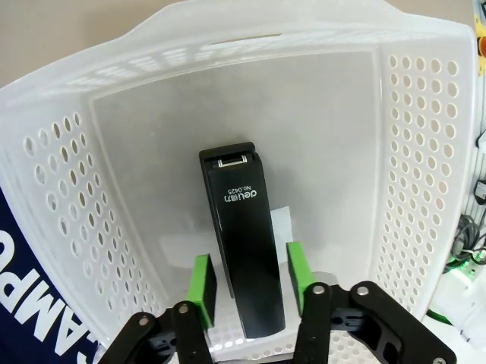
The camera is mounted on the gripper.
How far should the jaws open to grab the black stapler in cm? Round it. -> 3 centimetres
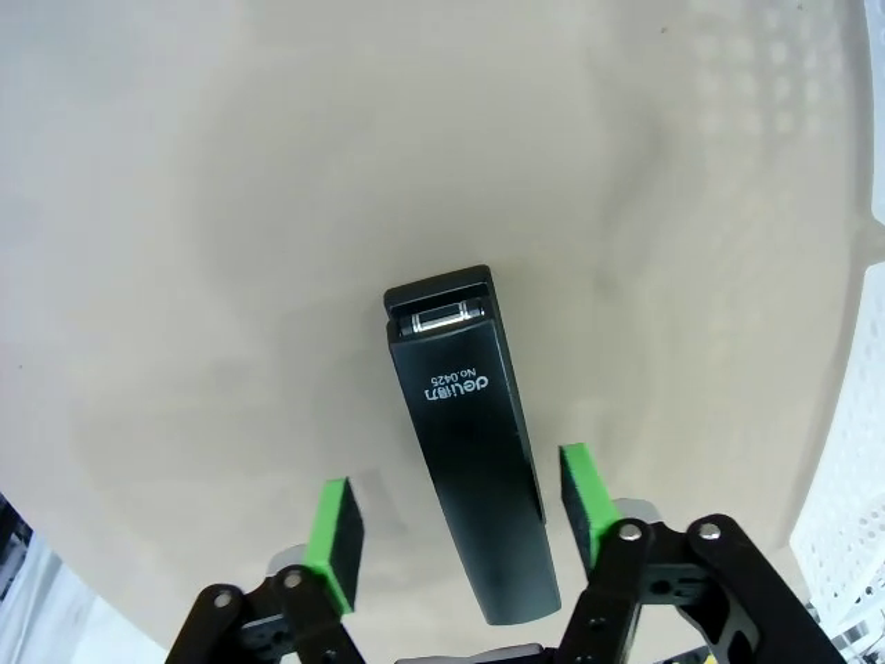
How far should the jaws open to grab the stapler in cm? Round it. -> 3 centimetres
